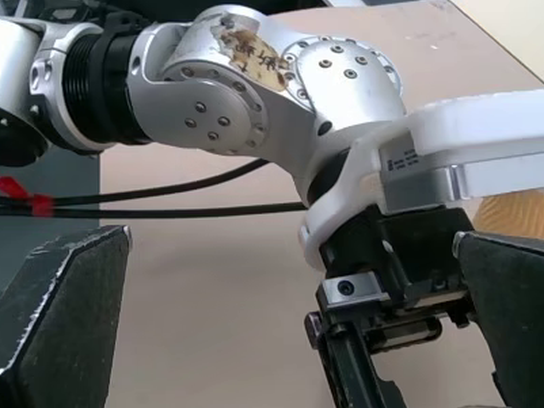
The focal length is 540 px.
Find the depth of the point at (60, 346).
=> about 6.5 centimetres
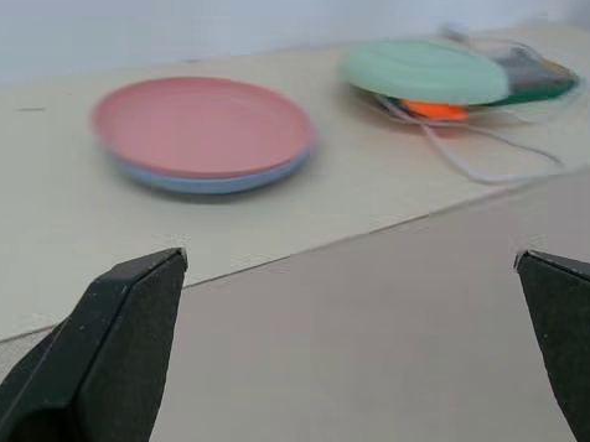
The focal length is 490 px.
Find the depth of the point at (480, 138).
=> about 51.0 centimetres
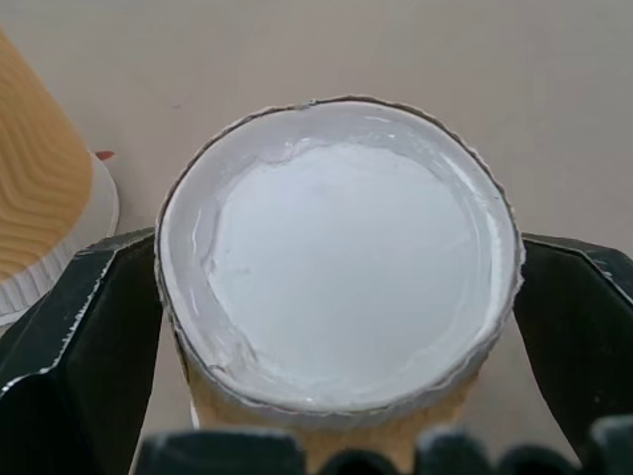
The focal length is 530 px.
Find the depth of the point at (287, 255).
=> about 7.6 centimetres
